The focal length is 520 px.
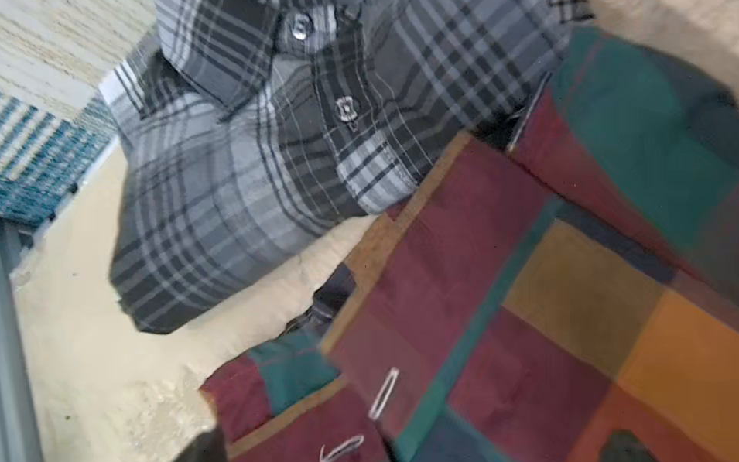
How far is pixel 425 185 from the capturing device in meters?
0.194

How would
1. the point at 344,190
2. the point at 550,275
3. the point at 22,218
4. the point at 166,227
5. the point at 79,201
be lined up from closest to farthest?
the point at 550,275 → the point at 344,190 → the point at 166,227 → the point at 79,201 → the point at 22,218

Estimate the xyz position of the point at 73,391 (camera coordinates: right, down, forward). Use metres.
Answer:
(-0.186, 0.093, 0.360)

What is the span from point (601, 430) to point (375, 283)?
0.086 m

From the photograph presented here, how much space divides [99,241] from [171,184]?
0.469 feet

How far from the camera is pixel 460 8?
20.4cm

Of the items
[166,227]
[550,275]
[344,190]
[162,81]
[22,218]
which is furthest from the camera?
[22,218]

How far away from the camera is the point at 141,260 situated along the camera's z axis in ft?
0.901

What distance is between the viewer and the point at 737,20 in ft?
0.639

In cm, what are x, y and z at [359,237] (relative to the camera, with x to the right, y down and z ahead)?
(-0.4, 0.2, 27.1)

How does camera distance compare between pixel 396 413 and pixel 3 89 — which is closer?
pixel 396 413

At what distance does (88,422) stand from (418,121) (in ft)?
0.889

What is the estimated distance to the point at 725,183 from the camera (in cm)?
16.3

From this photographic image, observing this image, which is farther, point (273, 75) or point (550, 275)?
point (273, 75)

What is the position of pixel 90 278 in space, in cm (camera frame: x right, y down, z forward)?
(-19.0, 2.8, 38.1)

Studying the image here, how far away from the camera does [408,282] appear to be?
0.188m

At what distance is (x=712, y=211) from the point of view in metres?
0.163

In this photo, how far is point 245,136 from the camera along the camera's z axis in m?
0.268

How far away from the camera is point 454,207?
0.186 metres

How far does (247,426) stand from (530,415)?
13.7 centimetres

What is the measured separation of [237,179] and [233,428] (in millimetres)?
108

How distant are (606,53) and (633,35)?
74mm

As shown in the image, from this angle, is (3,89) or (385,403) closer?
(385,403)
